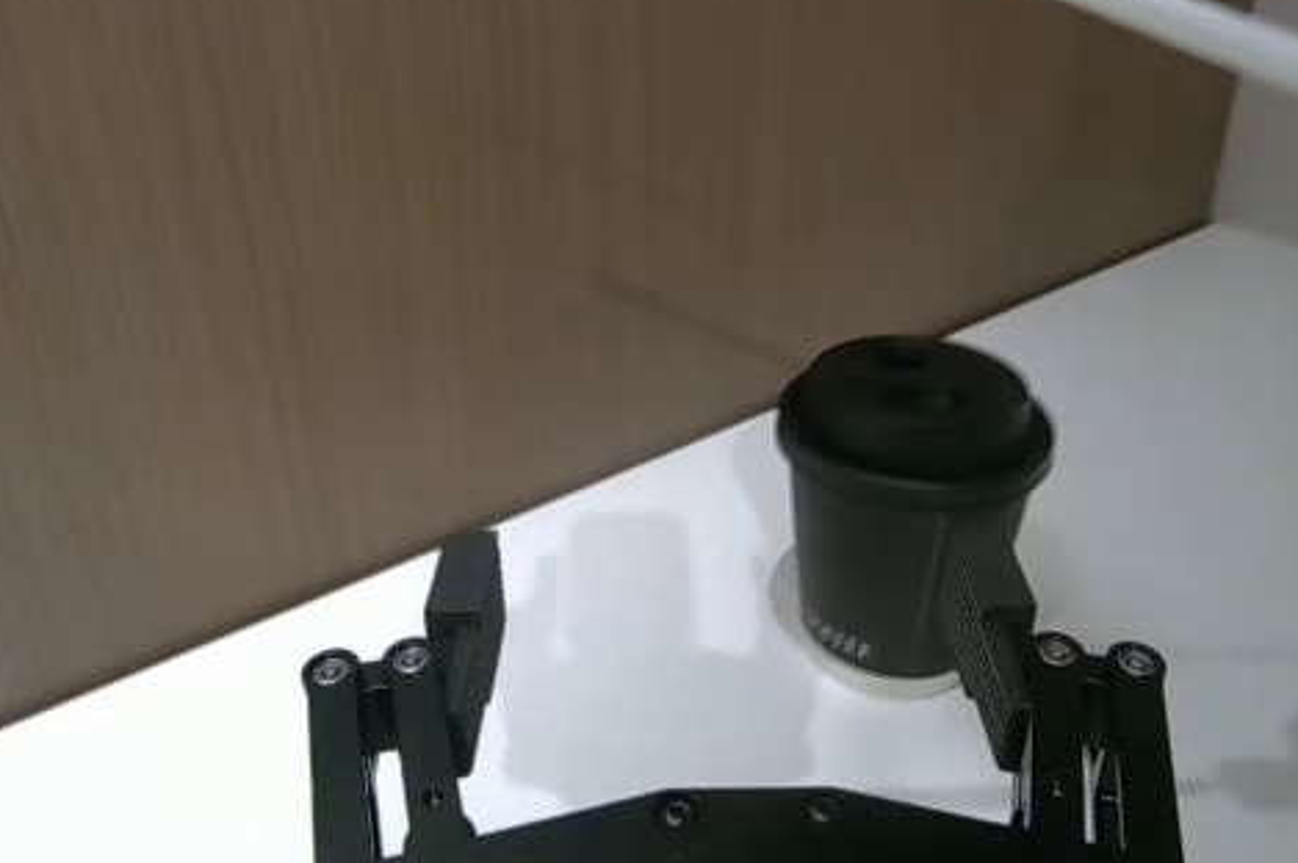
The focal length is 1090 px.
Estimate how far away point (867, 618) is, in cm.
34.1
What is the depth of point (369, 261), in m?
0.38
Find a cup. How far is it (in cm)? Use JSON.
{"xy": [911, 543], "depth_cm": 32.1}
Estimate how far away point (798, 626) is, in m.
0.38
